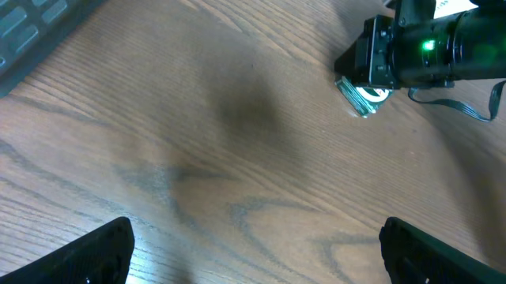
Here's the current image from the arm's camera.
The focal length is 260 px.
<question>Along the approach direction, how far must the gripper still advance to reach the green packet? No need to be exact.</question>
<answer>Around 10 inches forward.</answer>
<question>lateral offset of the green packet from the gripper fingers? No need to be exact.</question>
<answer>6 inches right to line up with the green packet.</answer>
